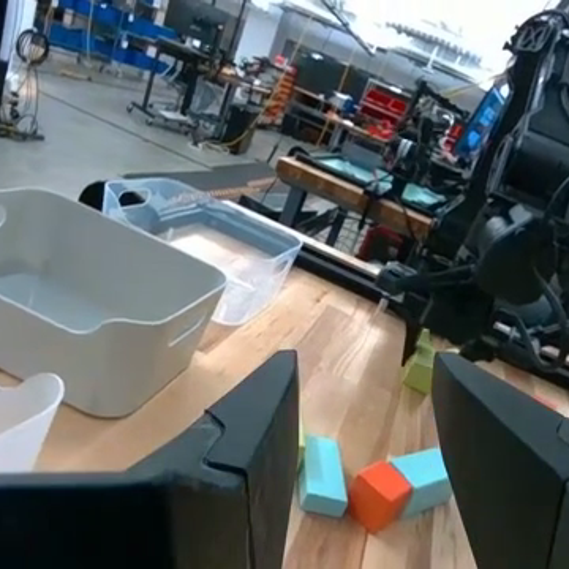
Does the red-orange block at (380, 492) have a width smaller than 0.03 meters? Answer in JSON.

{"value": false}

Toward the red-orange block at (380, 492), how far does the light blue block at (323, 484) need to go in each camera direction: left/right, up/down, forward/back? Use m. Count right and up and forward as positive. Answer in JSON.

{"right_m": 0.037, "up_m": -0.003, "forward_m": -0.007}

